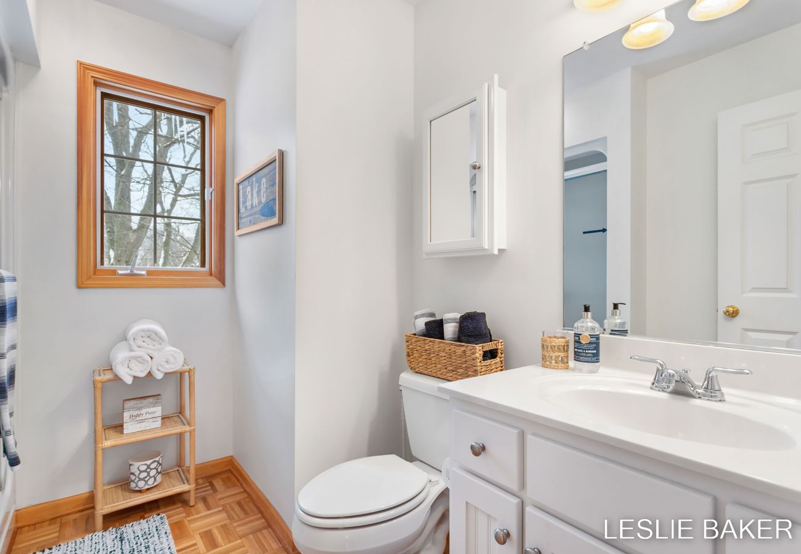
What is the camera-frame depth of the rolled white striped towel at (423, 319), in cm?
166.9
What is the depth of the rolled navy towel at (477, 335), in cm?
144.3
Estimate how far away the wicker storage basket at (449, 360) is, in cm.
146.2
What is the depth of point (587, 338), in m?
1.19
